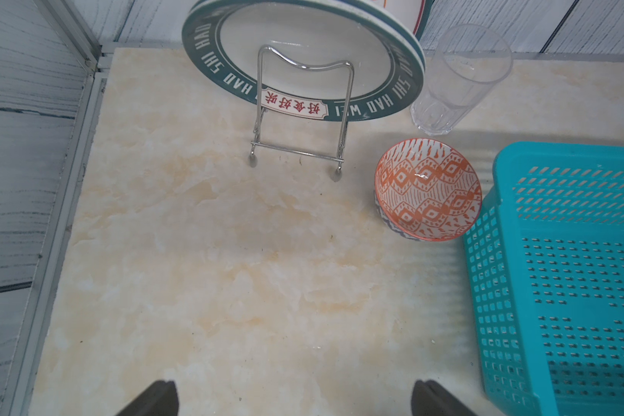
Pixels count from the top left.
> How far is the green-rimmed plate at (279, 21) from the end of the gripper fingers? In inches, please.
8.6 inches
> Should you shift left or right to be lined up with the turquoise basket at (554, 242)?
right
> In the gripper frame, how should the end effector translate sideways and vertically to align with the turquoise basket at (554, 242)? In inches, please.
right 13.1 inches, down 2.2 inches
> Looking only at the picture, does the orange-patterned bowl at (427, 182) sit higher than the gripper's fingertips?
yes
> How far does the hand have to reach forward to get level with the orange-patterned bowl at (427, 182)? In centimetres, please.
25.4 centimetres
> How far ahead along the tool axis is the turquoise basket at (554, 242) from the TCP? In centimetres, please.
22.1 centimetres
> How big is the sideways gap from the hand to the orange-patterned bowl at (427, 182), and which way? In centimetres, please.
right 17.5 centimetres
